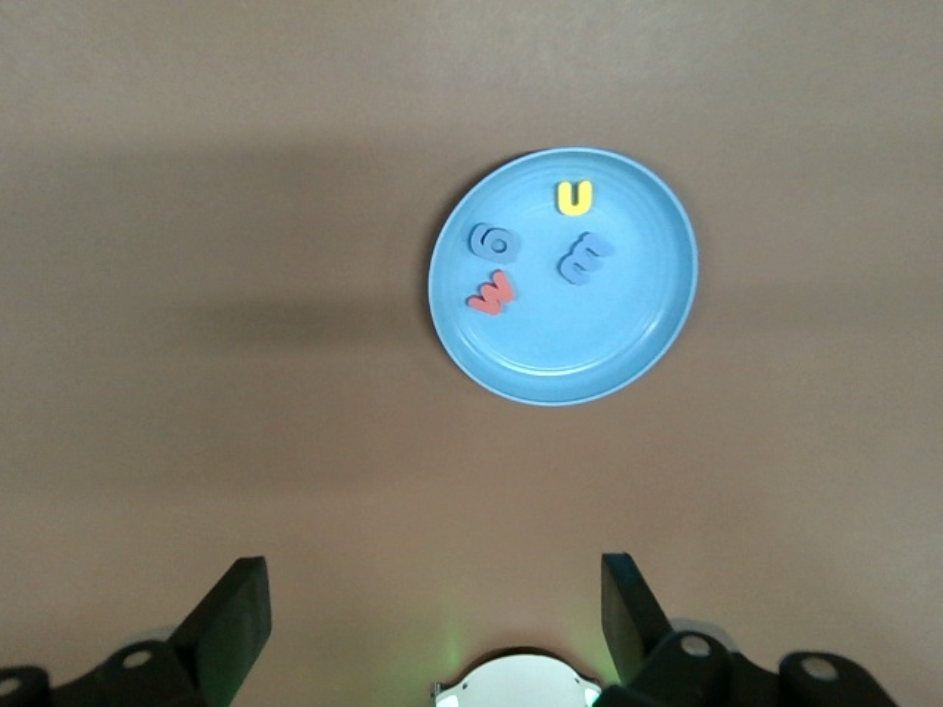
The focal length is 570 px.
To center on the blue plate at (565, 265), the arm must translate right.
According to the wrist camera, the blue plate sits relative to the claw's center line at 3.8 inches up.
